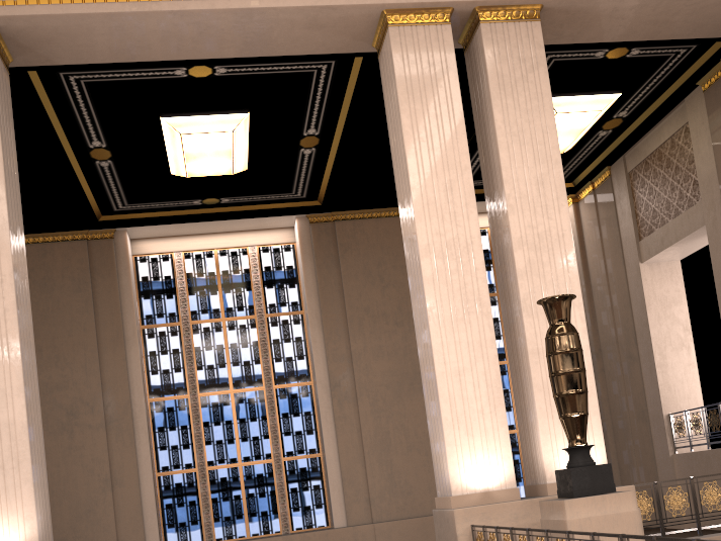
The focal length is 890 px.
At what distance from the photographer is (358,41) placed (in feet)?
35.2

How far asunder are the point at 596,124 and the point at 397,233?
4.07 meters

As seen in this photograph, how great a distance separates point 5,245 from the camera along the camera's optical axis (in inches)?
353

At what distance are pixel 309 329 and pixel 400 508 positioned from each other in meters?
3.59

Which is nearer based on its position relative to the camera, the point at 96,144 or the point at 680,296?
the point at 96,144

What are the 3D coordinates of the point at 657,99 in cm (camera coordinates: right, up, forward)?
(446, 253, 1381)

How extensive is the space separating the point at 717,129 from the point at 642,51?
5.22 feet

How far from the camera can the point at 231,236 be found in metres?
16.9

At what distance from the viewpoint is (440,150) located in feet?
32.4

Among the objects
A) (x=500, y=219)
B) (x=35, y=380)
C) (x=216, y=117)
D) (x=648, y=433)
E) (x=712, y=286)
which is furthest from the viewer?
(x=712, y=286)

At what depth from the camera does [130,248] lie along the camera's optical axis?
1651 cm

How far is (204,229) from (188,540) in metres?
5.62

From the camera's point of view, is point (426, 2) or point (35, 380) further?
point (426, 2)

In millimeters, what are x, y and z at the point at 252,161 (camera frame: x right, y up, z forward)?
(-1665, 1651, 14230)

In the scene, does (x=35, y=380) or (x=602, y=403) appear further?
(x=602, y=403)

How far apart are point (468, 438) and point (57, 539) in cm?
863

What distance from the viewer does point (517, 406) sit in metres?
9.87

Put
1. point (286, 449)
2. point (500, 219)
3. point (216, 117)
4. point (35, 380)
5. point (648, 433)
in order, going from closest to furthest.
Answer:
point (35, 380) → point (500, 219) → point (216, 117) → point (648, 433) → point (286, 449)

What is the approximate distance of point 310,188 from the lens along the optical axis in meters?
15.7

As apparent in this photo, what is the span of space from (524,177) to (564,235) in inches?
30.2

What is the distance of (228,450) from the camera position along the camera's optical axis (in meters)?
15.9

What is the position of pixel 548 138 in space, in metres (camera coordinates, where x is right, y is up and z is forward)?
(2.07, 1.43, 10.09)

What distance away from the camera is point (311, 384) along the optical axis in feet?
53.8
